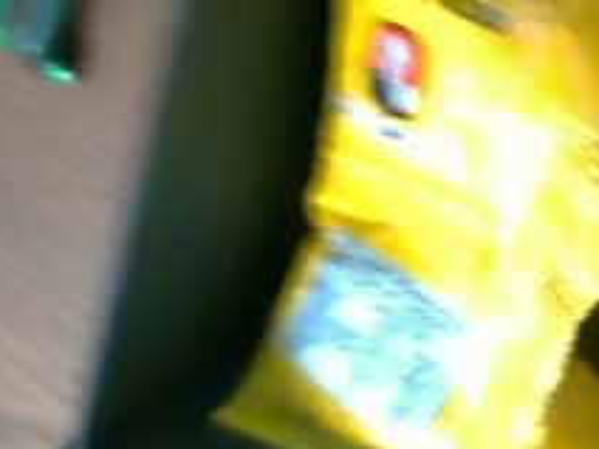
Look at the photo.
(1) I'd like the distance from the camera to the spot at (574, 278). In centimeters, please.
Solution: Approximately 15.8 cm
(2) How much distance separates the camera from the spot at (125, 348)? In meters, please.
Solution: Approximately 0.191 m
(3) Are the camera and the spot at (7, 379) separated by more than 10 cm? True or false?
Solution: True
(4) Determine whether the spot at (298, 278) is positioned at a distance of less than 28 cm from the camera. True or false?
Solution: True
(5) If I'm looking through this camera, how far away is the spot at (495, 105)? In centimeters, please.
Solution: Approximately 16.0 cm
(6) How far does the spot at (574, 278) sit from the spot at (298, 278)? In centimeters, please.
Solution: Approximately 7.3 cm
